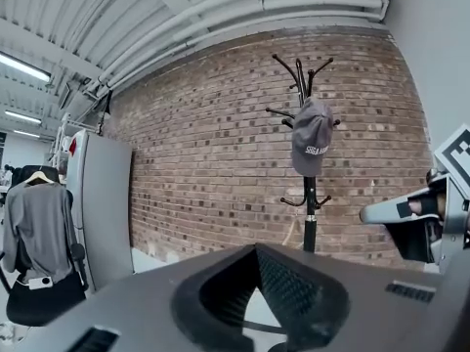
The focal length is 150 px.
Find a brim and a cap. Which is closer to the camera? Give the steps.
Brim: at (308, 166), depth ≈ 55.0 cm
Cap: at (312, 132), depth ≈ 45.7 cm
Compare the depths: 45.7 < 55.0
Answer: cap
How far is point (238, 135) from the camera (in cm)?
108.8
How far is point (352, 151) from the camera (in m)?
0.862
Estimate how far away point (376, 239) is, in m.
0.759
